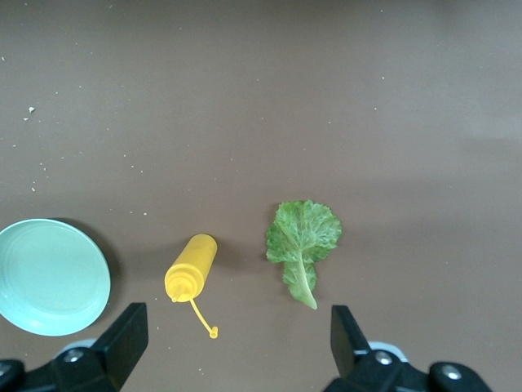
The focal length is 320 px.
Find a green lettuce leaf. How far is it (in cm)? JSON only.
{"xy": [303, 234], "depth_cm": 49.6}
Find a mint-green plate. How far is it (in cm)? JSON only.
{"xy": [55, 278], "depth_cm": 51.9}
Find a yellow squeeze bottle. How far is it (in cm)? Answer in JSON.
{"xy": [185, 278], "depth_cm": 36.6}
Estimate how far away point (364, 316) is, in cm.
54.2
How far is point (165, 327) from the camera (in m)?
0.542
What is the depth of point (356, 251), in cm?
52.1
